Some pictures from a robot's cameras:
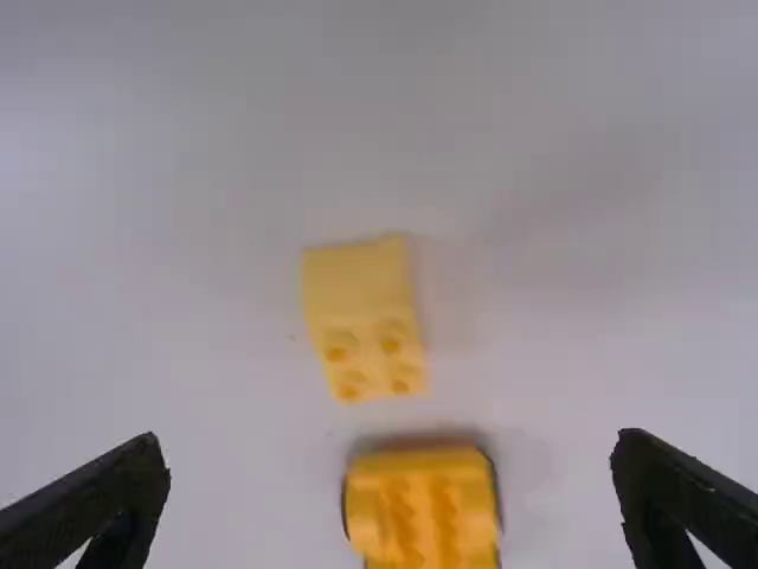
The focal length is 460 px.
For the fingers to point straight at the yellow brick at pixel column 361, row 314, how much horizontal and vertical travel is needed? 9 mm to the left and 6 mm up
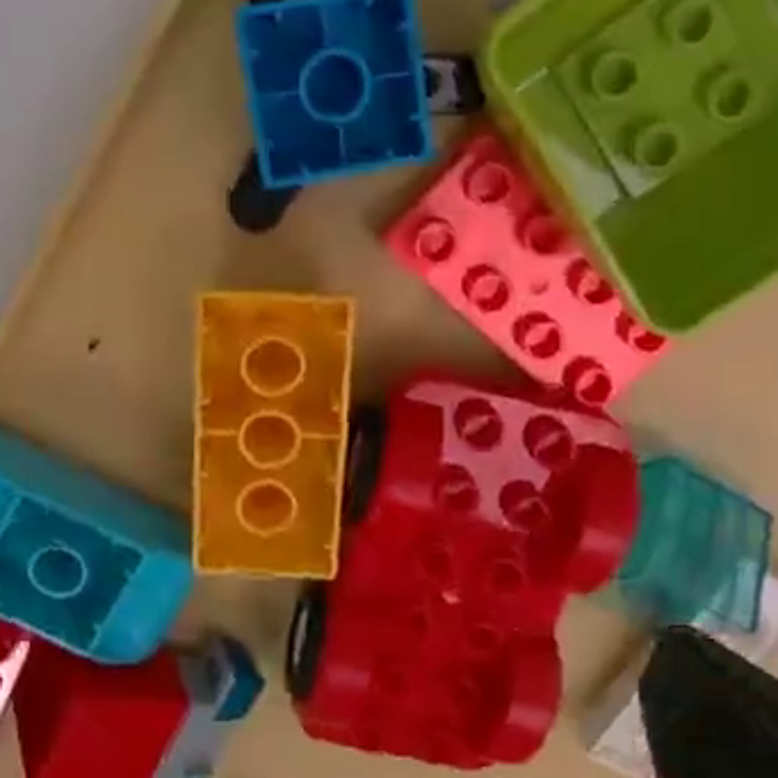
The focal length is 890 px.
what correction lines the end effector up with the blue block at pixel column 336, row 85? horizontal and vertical 9 mm to the right and 45 mm up
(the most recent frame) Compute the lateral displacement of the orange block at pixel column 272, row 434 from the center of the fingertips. 4 mm to the left
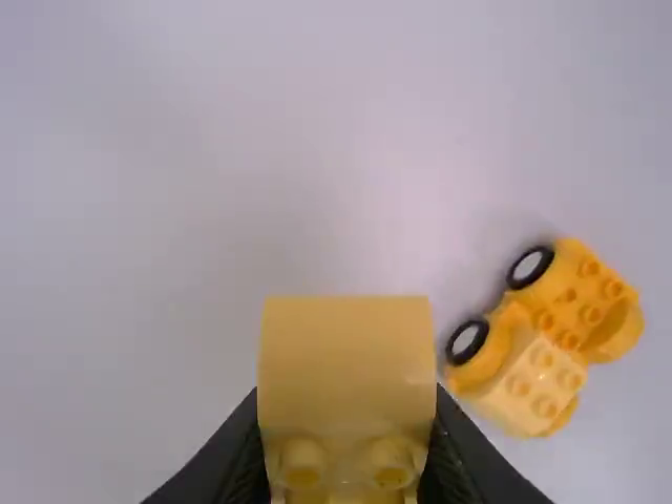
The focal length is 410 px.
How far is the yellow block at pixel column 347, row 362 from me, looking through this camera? 74 mm
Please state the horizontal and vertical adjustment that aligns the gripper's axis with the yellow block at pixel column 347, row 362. 0 mm to the left and 23 mm up
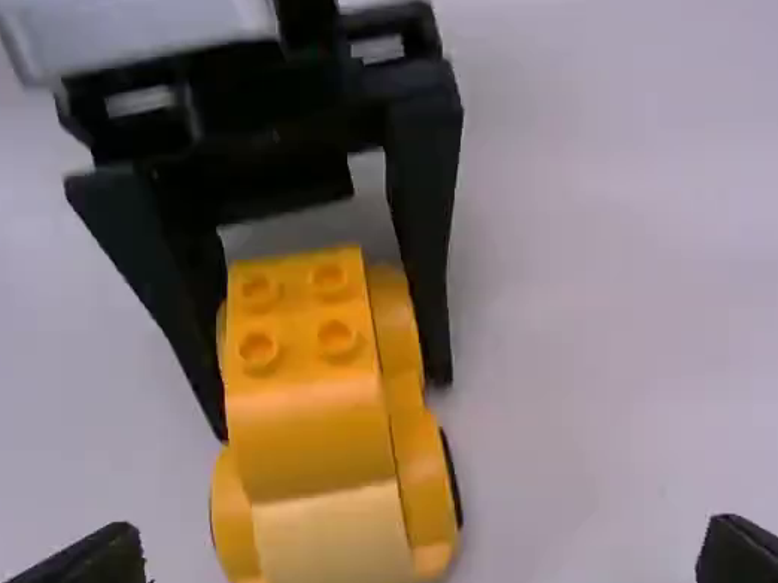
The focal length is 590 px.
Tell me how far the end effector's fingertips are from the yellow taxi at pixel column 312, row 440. 39 mm
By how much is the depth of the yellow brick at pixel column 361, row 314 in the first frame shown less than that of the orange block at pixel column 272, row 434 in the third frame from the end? 58 mm
